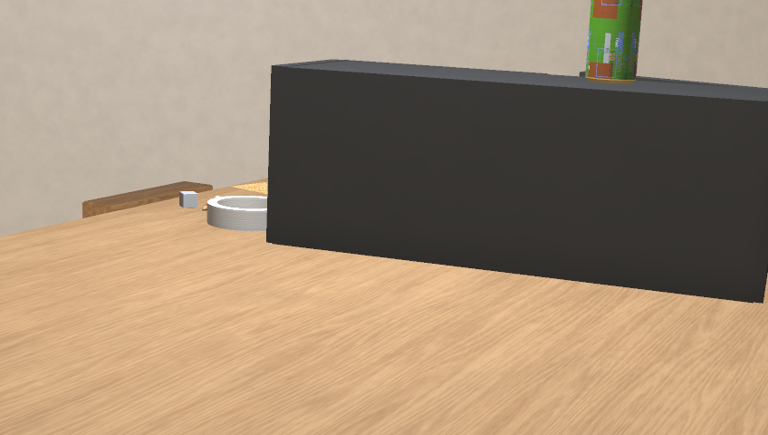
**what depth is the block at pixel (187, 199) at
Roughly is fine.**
1.48 m.

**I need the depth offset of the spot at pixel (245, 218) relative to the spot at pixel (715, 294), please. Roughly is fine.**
0.21 m.

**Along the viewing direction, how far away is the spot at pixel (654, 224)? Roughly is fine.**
1.16 m.

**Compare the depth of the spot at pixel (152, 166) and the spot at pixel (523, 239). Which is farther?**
The spot at pixel (152, 166).

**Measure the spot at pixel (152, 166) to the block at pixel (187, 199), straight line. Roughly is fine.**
2.83 m.

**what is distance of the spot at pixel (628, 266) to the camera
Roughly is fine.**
1.17 m.

